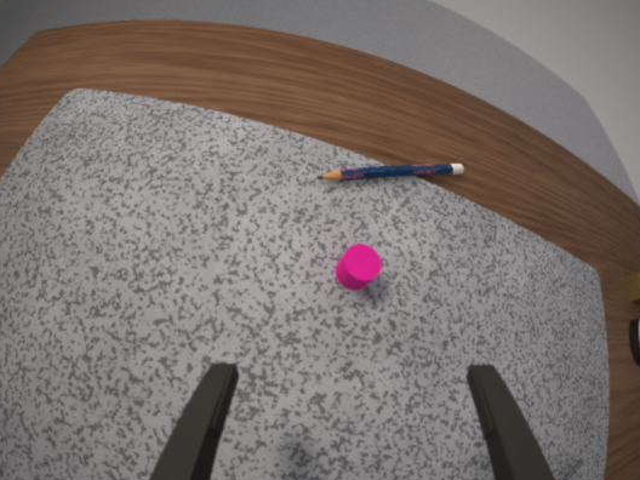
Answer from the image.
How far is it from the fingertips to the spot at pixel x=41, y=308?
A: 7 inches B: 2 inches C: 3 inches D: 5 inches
A
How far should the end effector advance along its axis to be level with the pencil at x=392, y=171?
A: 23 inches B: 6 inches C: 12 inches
B
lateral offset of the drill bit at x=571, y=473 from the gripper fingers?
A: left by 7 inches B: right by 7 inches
B
